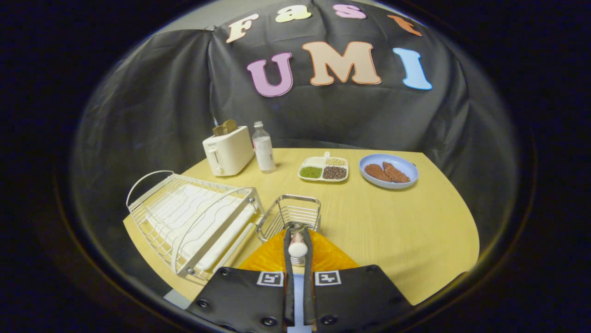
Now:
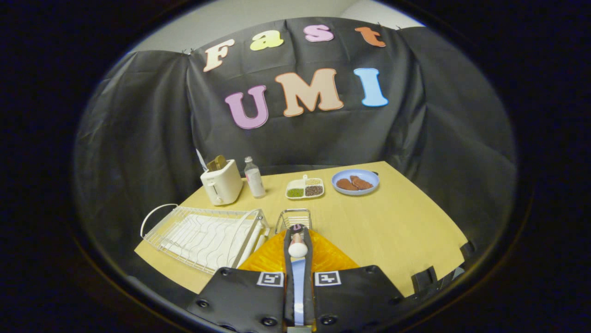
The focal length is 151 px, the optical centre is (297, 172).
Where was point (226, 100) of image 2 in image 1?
[248, 67]
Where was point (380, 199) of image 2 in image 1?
[414, 196]
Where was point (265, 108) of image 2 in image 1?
[290, 75]
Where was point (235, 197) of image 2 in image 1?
[239, 169]
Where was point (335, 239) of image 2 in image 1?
[347, 246]
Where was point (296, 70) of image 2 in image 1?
[326, 40]
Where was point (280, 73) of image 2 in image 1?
[308, 42]
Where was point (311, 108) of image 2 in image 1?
[343, 79]
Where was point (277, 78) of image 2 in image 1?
[304, 46]
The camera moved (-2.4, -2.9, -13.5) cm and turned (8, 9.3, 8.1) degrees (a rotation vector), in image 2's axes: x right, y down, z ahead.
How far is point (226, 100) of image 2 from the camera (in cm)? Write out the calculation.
In image 1: (248, 67)
Lens distortion: too large to triangulate
Depth ~ 83.9 cm
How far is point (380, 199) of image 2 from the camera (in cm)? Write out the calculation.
In image 1: (414, 196)
Lens distortion: too large to triangulate
Depth ~ 48.1 cm
